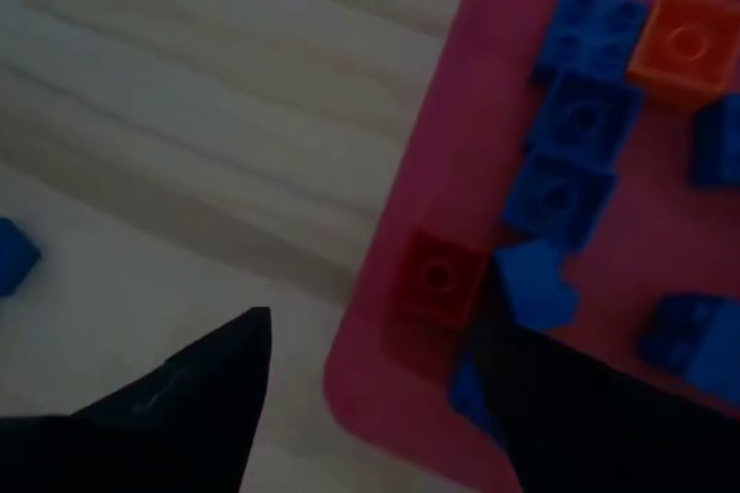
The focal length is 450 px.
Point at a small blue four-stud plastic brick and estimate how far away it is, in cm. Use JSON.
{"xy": [731, 123], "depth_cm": 16.1}
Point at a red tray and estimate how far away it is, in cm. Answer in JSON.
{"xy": [681, 237], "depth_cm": 18.1}
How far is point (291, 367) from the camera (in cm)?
21.2
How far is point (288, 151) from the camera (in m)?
0.22
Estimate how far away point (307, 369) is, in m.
0.21
